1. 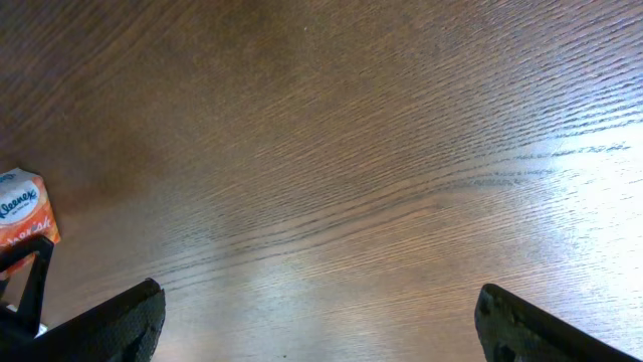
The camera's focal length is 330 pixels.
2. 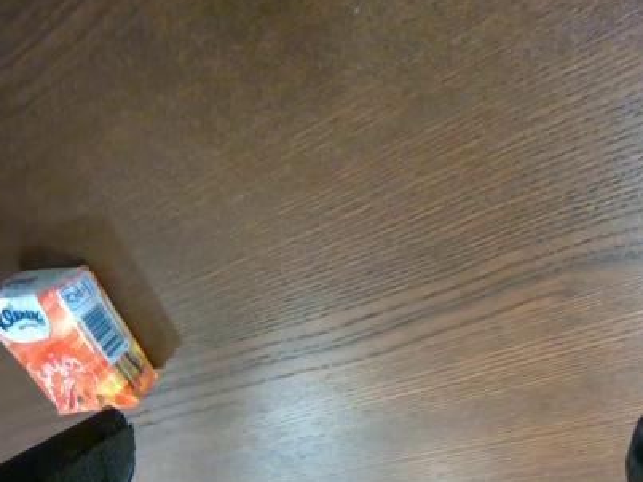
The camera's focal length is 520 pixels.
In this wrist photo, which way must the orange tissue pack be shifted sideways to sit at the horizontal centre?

Right.

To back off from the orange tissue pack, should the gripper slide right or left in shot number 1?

Right.

